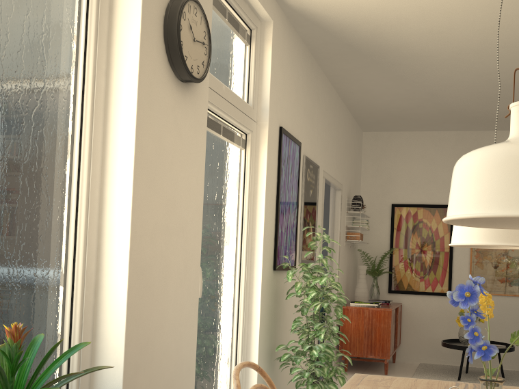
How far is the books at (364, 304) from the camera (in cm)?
660.5
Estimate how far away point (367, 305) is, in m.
6.593
